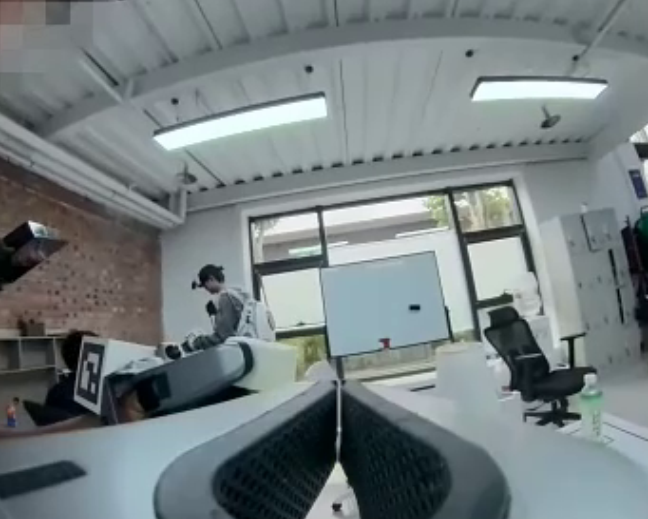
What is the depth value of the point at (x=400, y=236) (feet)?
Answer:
11.3
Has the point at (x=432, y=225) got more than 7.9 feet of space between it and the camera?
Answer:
Yes
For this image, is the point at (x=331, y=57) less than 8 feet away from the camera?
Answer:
Yes
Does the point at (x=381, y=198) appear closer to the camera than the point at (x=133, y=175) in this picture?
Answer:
No
